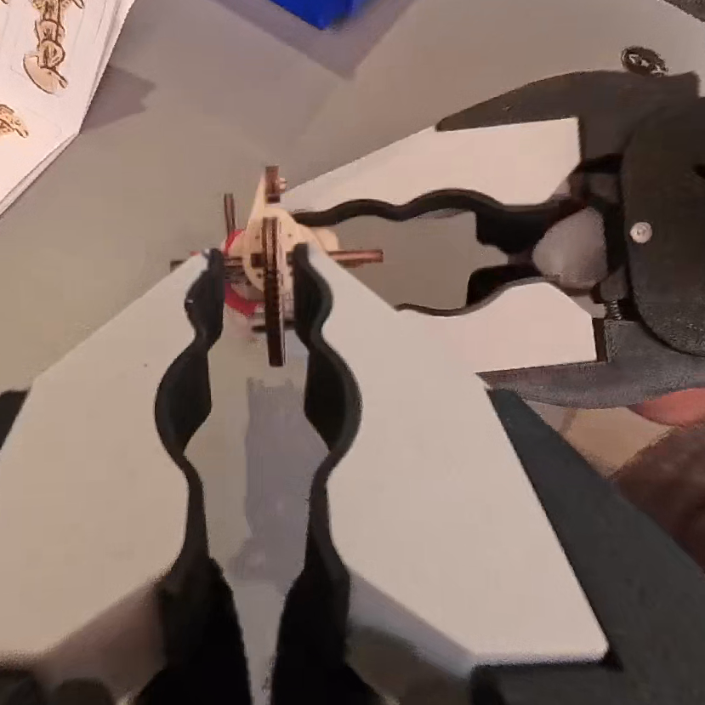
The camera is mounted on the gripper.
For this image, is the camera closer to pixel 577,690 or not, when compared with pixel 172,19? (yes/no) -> Yes.
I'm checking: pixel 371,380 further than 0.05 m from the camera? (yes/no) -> Yes.
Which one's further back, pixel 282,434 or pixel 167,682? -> Pixel 282,434.
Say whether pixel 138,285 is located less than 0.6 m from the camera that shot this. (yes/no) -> Yes.
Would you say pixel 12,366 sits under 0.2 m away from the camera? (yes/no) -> No.
